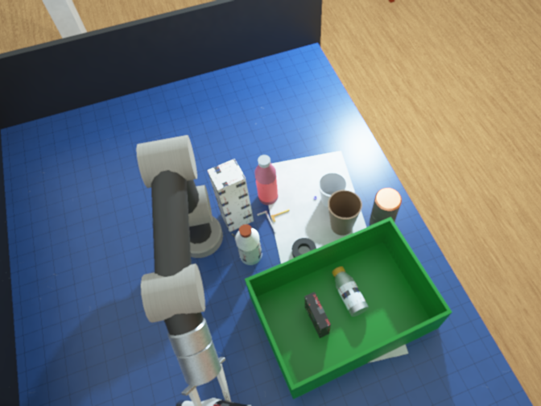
Estimate how far from the lens the bottle at (x=349, y=292) is. In m, please. Format: JSON
Answer:
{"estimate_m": 1.11}
Straight-line distance, the cup at (x=331, y=185) to the box at (x=231, y=194)? In m, please. Format: JSON
Answer:
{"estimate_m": 0.31}
Distance of the box at (x=231, y=194) from the lens? In m, please. Format: JSON
Answer:
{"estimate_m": 1.13}
Depth estimate for the spot at pixel (x=339, y=356), please. In m, please. Format: JSON
Answer:
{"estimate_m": 1.08}
Give me the depth of the spot at pixel (x=89, y=59). In m, please. Format: JSON
Answer:
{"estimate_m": 1.40}
Find the depth of the cup at (x=331, y=185). In m, please. Format: JSON
Answer:
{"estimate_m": 1.29}
Quick one: depth of the spot at pixel (x=267, y=191)? In m, please. Format: JSON
Answer:
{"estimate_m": 1.24}
